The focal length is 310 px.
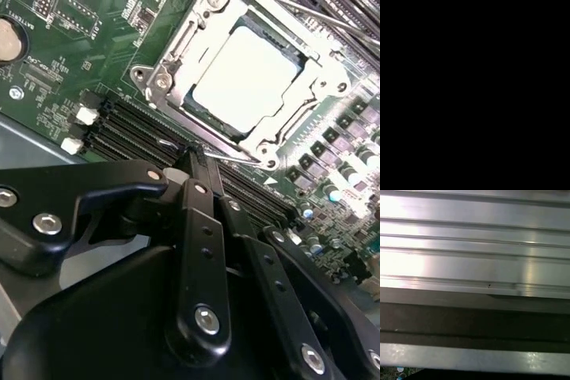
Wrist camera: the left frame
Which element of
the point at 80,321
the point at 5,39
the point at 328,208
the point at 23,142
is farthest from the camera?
the point at 328,208

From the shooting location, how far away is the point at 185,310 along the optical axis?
0.213 ft

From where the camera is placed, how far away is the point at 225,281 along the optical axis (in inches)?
3.12

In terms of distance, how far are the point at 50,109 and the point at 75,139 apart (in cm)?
2.5

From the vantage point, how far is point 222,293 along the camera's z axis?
0.245 feet

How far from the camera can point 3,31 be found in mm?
148

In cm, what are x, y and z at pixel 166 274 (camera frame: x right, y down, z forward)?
(-0.6, 2.2, 8.2)

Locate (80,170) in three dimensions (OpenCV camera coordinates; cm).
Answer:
(-3.4, -0.6, 9.7)

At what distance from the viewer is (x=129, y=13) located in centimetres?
15.1

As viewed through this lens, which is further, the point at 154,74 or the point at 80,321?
the point at 154,74

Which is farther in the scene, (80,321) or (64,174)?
(64,174)

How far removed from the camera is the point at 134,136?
0.181m

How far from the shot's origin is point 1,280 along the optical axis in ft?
0.219

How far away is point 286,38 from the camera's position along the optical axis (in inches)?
6.14

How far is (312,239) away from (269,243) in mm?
124

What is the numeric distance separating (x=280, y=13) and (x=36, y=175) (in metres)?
0.136

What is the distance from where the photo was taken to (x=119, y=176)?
0.343 feet

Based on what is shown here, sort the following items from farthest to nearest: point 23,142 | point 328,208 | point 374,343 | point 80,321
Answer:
1. point 328,208
2. point 23,142
3. point 374,343
4. point 80,321

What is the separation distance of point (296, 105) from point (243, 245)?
4.06 inches

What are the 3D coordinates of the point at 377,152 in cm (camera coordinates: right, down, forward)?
(11.3, -2.3, 19.4)

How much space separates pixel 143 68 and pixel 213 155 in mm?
64

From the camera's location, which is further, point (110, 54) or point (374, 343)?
point (110, 54)
